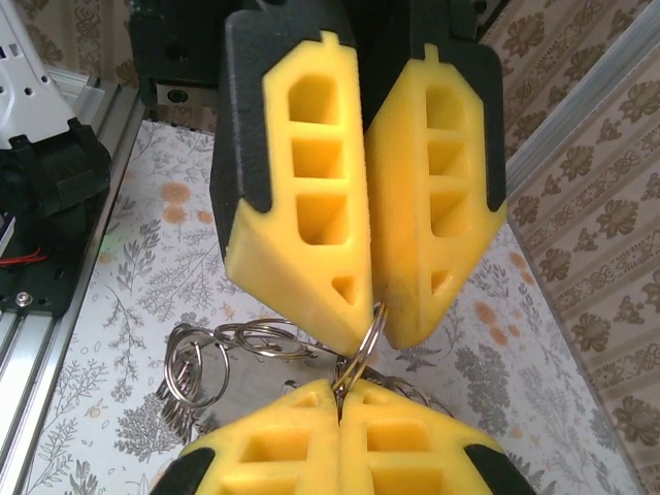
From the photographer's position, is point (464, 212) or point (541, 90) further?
point (541, 90)

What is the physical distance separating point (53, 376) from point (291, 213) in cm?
40.3

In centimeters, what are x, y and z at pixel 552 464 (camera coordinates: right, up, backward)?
(28.1, -27.8, -50.9)

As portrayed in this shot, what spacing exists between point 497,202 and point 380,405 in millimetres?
54

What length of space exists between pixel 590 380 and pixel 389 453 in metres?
0.733

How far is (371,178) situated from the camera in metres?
0.106

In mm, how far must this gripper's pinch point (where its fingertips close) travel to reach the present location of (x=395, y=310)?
25

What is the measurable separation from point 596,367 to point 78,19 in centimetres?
95.5

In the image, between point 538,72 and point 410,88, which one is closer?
point 410,88

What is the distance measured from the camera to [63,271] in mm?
420

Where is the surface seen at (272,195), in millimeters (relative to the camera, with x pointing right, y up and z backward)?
(-11, 10, -75)

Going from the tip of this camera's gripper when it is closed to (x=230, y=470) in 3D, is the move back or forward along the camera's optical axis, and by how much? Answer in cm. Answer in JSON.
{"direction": "back", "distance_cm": 3.4}

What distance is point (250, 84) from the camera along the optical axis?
7.5 centimetres

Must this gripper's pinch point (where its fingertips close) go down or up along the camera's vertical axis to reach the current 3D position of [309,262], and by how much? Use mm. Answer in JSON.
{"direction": "up", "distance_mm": 33}

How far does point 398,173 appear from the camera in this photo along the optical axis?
9.4 centimetres

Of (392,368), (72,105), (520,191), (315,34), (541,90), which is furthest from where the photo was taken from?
(520,191)

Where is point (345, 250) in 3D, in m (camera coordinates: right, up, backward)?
(0.003, -0.001, -0.080)

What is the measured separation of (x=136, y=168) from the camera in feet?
1.809

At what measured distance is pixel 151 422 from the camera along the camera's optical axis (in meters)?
0.374

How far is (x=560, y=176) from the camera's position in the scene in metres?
0.782

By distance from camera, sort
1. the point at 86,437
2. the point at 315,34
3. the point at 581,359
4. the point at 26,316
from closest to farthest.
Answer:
the point at 315,34, the point at 86,437, the point at 26,316, the point at 581,359

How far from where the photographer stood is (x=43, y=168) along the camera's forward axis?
13.25 inches

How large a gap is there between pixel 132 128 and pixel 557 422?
2.434ft

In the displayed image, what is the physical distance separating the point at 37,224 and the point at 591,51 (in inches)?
33.16

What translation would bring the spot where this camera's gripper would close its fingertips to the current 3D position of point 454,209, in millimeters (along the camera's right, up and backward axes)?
(28, 44, -2)

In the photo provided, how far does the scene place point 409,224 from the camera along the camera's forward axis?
0.090 meters
